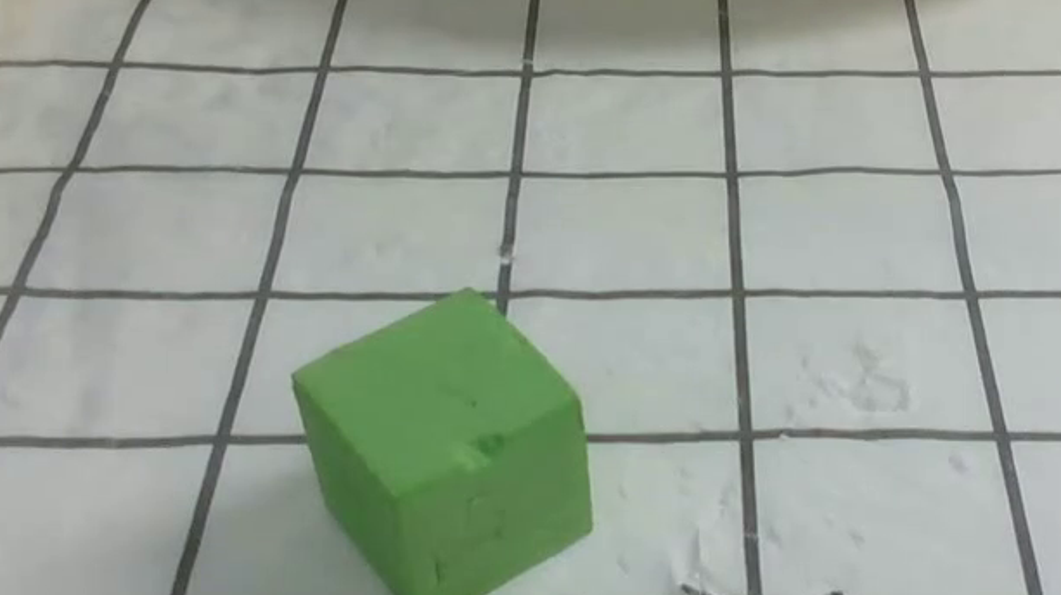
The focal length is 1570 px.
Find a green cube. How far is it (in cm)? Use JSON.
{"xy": [447, 448], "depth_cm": 24.4}
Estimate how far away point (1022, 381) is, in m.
0.309
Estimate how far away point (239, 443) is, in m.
0.293
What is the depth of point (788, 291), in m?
0.328
